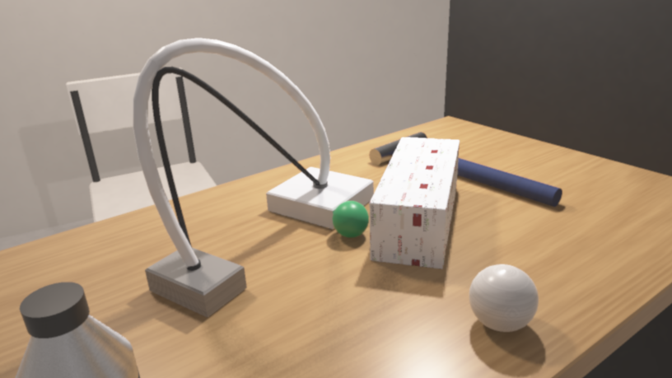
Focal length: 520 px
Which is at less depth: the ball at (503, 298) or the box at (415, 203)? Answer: The ball.
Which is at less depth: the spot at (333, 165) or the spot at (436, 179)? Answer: The spot at (436, 179).
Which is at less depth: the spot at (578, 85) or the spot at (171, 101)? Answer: The spot at (578, 85).
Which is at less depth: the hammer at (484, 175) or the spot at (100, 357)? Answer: The spot at (100, 357).
